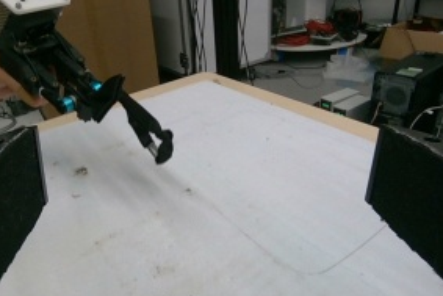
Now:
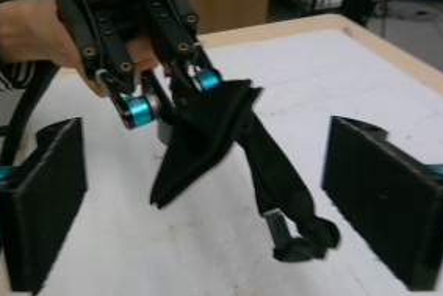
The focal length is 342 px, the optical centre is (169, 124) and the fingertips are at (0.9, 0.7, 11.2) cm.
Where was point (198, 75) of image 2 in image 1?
[91, 84]
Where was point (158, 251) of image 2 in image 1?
[89, 261]
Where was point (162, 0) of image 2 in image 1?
[63, 51]
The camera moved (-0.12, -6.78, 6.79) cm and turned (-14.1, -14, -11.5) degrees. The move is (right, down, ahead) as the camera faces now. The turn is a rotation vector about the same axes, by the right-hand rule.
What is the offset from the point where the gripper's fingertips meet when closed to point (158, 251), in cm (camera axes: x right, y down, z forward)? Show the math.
In image 1: (89, 261)
Lens distortion: small
With the camera's turn undone = (89, 261) rotated by (14.1, 14, 11.5) degrees = (161, 159)
Disparity in y = 159 - 251 = -92 px
Pixels from centre = 159 - 124 = 35 px
Depth = (focal length * move down - pixels from centre * move ahead) / disparity = (342 * (-6.78) - 35 * 6.79) / (-92) = (-2318.76 - 237.65) / (-92) = -2556.41 / (-92) = 27.8 cm
Right of the camera = (x - centre x) * depth / focal length = (158 - 169) * 27.8 / 342 = -0.9 cm
Down from the camera = (y - centre y) * depth / focal length = (251 - 124) * 27.8 / 342 = 10.3 cm
From the fingertips = (right, down, depth) - fingertips = (-0.9, 10.3, 27.8) - (0.9, 0.7, 11.2) = (-1.8, 9.6, 16.6) cm
Between the fingers? no
